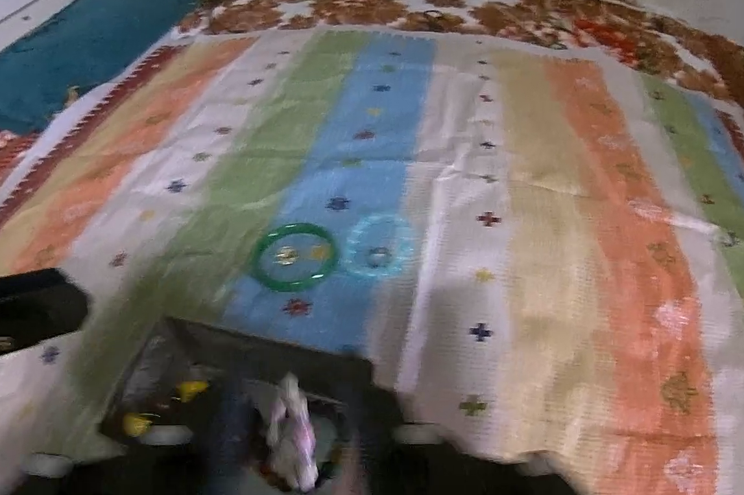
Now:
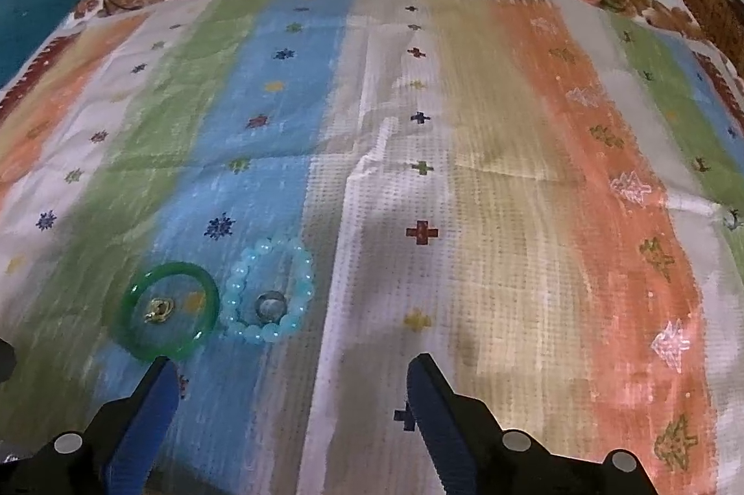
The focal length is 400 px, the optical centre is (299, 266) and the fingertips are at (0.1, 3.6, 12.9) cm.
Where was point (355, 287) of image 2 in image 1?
[441, 250]
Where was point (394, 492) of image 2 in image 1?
[469, 383]
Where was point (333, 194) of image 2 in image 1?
[424, 189]
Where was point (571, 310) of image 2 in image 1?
[593, 281]
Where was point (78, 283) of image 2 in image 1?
[210, 234]
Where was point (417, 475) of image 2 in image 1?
[487, 373]
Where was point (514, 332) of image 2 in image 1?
[552, 291]
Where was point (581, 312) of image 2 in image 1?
[601, 284]
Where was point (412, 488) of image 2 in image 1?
[483, 381]
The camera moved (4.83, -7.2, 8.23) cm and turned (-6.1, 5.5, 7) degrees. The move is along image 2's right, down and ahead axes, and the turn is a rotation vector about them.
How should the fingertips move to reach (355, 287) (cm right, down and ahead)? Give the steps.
In image 1: (441, 250)
Lens distortion: small
Without the rotation = (441, 250) rotated by (6.1, -5.5, -7) degrees = (395, 193)
Disparity in y = 193 - 287 = -94 px
Pixels from centre = 193 - 266 = -73 px
Depth = (focal length × move down - pixels from centre × move ahead) / disparity = (400 × (-7.2) - (-73) × 8.23) / (-94) = (-2880 - (-600.79)) / (-94) = -2279.21 / (-94) = 24.2 cm
Right of the camera = (x - centre x) × depth / focal length = (355 - 299) × 24.2 / 400 = 3.4 cm
Down from the camera = (y - centre y) × depth / focal length = (287 - 266) × 24.2 / 400 = 1.3 cm
Offset = (right, down, depth) - fingertips = (3.4, 1.3, 24.2) - (0.1, 3.6, 12.9) = (3.3, -2.3, 11.3) cm
Between the fingers? no
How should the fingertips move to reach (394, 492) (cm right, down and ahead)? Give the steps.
In image 1: (469, 383)
Lens distortion: too large to triangulate
Estimated depth ≈ 17.0 cm
Right of the camera ≈ 4.7 cm
Down from the camera ≈ 11.2 cm
Offset = (right, down, depth) - fingertips = (4.7, 11.2, 17.0) - (0.1, 3.6, 12.9) = (4.6, 7.6, 4.1) cm
Between the fingers? no
